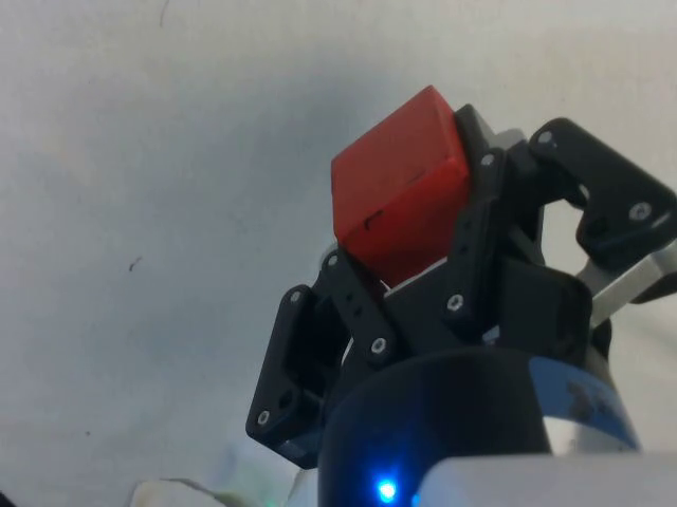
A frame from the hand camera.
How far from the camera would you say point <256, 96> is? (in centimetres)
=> 34.6
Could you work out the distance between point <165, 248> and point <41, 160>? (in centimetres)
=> 9.0
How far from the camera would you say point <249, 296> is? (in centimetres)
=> 45.4
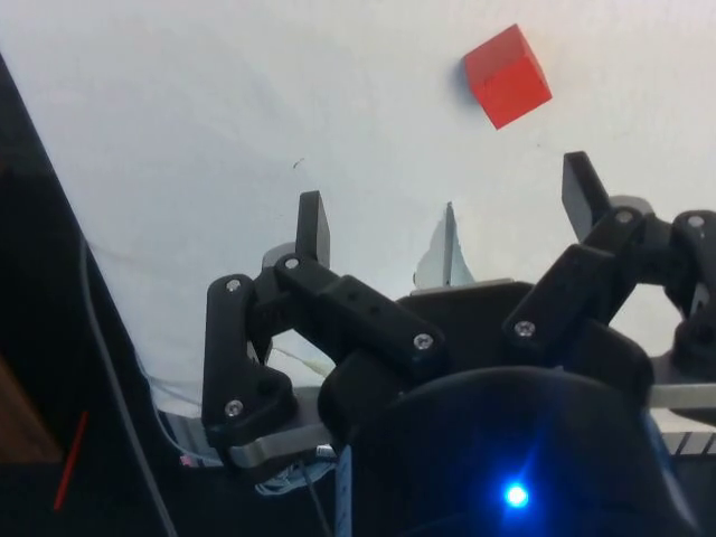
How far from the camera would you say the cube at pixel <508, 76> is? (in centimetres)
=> 52.9
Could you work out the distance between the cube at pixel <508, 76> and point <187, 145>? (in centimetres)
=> 29.8
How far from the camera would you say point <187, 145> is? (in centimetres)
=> 63.7
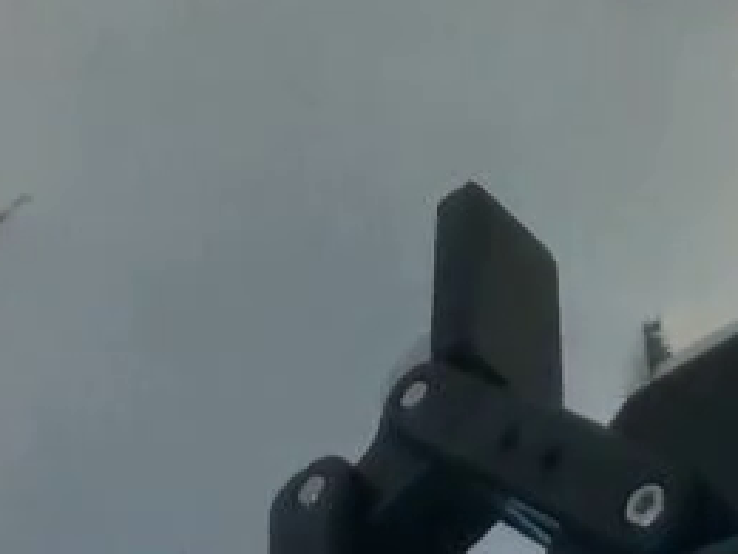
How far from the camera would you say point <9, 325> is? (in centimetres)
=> 43.9
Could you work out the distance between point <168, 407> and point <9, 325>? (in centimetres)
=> 4.6
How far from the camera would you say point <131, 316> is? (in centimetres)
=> 43.5
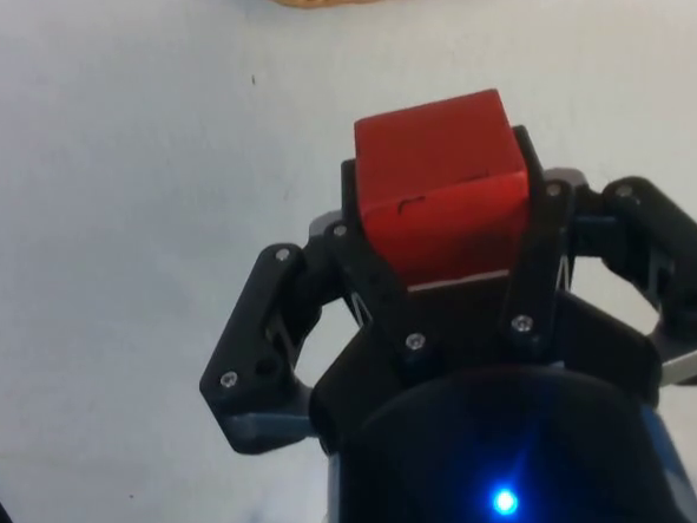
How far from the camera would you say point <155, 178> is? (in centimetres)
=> 48.6
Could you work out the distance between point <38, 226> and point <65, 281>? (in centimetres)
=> 5.2
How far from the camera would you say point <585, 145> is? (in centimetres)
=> 50.5
